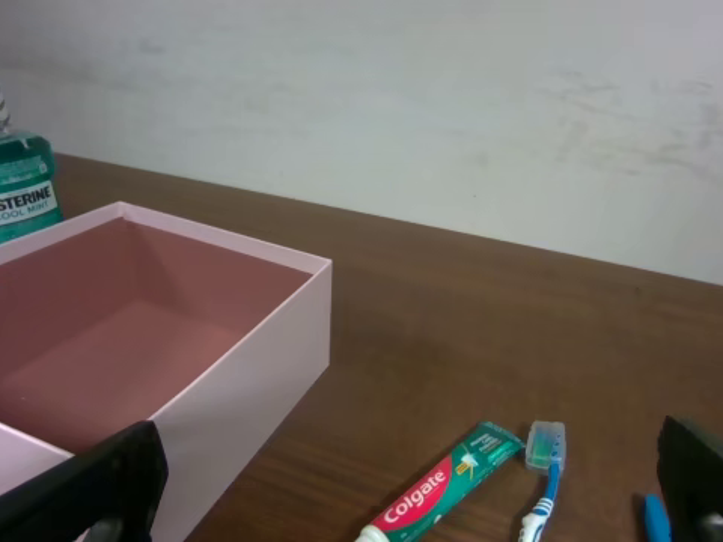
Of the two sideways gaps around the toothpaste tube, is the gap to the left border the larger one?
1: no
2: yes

2: yes

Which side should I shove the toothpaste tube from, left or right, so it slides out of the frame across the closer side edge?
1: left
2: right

1: left

